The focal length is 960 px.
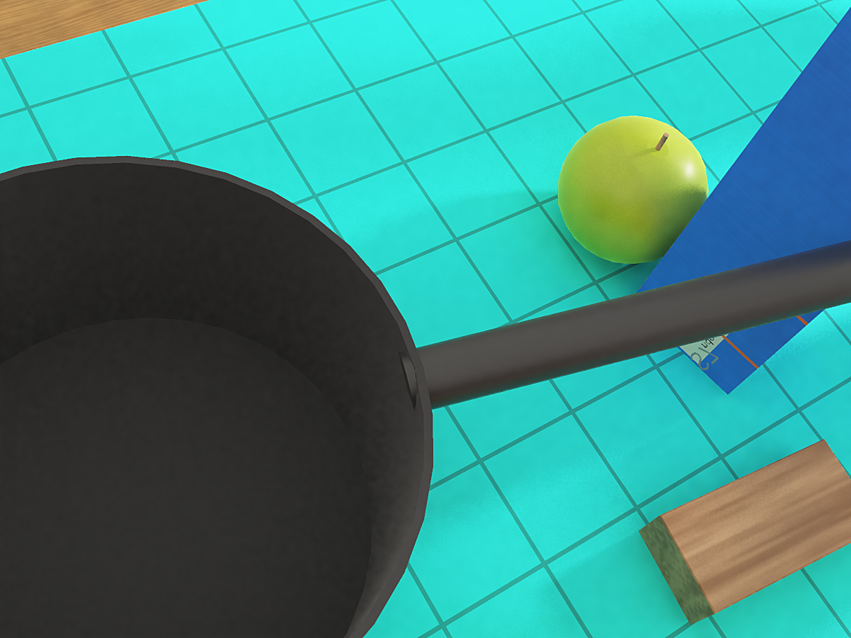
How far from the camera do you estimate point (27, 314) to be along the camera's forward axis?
0.39 meters

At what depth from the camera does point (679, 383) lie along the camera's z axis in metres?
0.47

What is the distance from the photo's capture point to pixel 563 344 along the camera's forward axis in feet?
1.06

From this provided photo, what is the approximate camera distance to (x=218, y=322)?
430 millimetres

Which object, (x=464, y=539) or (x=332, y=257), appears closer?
(x=332, y=257)

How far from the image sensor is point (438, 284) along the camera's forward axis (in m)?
0.47

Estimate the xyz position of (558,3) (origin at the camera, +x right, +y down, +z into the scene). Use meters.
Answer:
(0.080, -0.190, 0.577)

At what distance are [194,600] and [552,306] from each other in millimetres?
217

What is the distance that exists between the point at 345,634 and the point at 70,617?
0.11 m

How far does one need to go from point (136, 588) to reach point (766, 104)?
437 mm

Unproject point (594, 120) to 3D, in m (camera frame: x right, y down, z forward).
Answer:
(0.095, -0.112, 0.538)

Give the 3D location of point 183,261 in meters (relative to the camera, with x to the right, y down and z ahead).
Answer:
(-0.099, -0.024, 0.390)

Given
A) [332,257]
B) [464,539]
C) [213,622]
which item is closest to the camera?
[332,257]

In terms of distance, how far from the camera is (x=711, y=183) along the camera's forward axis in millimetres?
531

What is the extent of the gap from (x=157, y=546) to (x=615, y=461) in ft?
0.67

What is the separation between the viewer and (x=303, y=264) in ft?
1.19

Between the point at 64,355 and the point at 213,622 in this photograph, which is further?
the point at 64,355

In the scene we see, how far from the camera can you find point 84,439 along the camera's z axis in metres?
0.40

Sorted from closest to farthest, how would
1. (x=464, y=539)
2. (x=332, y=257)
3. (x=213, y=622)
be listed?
(x=332, y=257) < (x=213, y=622) < (x=464, y=539)

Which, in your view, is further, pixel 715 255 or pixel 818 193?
pixel 715 255

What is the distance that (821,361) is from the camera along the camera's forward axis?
1.602 ft

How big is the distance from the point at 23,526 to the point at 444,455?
176 millimetres

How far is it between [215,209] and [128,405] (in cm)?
10.6
